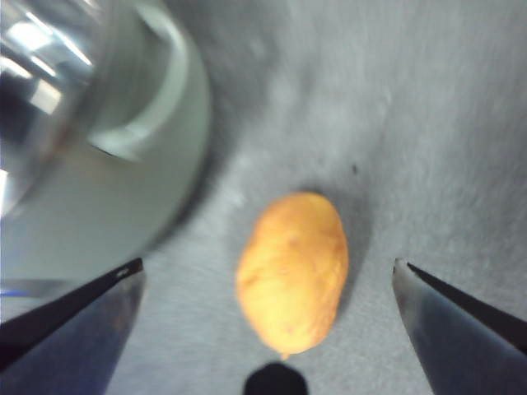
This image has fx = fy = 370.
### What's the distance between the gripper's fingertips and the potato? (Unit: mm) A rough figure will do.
66

